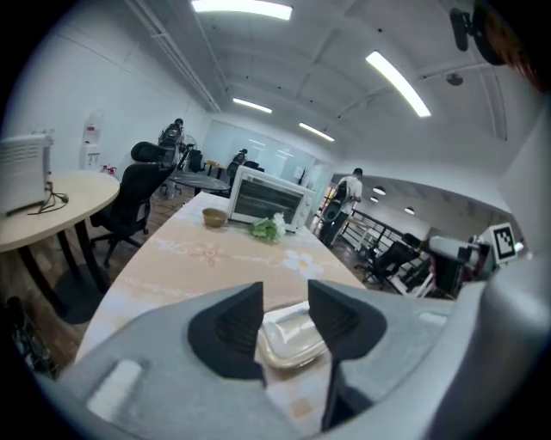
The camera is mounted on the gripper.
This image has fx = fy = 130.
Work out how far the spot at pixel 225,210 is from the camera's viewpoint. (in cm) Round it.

74

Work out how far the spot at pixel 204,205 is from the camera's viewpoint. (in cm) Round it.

68

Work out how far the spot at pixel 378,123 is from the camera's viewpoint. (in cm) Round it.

289

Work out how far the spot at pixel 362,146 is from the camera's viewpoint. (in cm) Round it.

414

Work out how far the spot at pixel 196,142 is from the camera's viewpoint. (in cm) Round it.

394

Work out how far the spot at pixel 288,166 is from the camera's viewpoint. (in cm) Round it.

501

